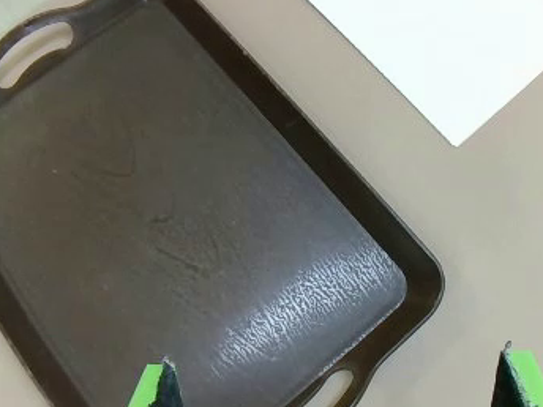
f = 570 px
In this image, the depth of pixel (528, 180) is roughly 0.46 m.
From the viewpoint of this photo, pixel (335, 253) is 0.44 m away.
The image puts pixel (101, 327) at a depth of 0.42 m.
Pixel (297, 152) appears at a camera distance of 0.46 m.
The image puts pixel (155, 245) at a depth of 0.44 m.
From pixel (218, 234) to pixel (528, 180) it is 0.27 m.
